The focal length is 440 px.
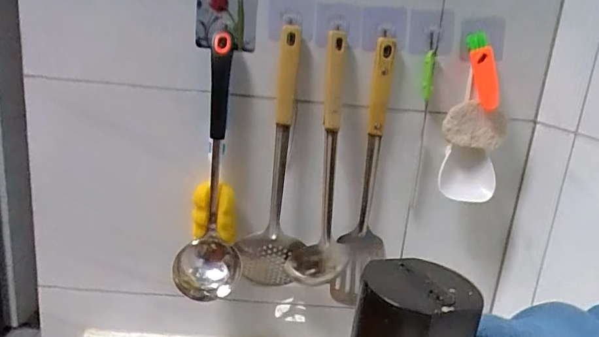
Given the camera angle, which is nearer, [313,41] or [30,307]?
[313,41]

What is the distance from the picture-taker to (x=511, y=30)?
0.552 meters

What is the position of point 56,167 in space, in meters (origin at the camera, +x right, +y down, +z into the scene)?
(-0.333, -0.001, 0.605)

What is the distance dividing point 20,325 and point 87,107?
1701 mm

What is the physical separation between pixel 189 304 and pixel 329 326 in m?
0.214

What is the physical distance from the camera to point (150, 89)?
1.864ft

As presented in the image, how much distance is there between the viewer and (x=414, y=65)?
56.5 centimetres

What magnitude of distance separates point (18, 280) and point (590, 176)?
6.589ft

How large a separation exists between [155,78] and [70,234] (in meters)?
0.260

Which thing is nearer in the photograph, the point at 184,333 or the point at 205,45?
the point at 205,45

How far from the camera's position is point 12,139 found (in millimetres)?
1620

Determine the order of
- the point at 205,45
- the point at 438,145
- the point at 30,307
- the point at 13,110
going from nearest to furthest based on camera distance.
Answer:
the point at 205,45
the point at 438,145
the point at 13,110
the point at 30,307

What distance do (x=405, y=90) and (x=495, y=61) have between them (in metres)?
0.117

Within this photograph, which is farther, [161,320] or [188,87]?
[161,320]

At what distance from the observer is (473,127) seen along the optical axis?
0.557 metres

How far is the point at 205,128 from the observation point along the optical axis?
56.1 centimetres

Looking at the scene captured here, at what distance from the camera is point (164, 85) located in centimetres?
56.4

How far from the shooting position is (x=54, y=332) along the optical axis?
64.6cm

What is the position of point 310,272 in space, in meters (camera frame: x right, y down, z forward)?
(0.014, 0.140, 0.592)

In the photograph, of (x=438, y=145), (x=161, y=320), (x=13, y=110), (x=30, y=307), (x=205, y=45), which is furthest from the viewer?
(x=30, y=307)

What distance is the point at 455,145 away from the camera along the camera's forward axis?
56.6cm

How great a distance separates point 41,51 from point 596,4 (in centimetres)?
66.1

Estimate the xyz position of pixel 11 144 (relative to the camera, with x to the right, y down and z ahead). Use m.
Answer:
(-1.063, -0.090, 1.629)
